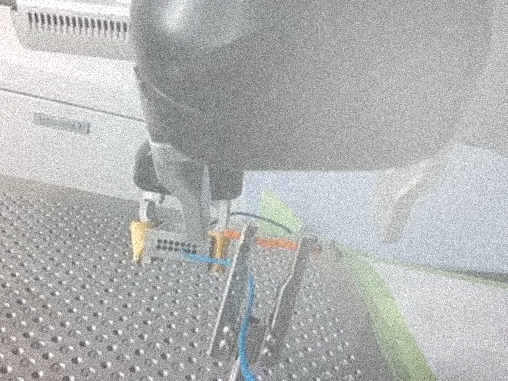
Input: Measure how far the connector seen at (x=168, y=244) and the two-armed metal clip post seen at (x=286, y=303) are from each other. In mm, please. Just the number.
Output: 137
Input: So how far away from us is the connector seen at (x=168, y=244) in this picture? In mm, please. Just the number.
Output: 321
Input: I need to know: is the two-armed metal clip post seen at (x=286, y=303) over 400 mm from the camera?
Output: No
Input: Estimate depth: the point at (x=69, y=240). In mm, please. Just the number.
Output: 509
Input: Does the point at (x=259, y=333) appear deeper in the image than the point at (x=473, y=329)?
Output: No
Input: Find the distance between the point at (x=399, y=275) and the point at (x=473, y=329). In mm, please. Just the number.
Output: 123
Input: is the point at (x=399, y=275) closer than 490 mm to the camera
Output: No
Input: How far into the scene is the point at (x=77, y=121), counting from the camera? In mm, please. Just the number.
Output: 1078
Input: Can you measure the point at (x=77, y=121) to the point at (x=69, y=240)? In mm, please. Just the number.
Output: 637
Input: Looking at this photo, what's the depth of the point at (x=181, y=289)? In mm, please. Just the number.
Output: 464
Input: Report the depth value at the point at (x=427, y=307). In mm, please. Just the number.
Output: 572
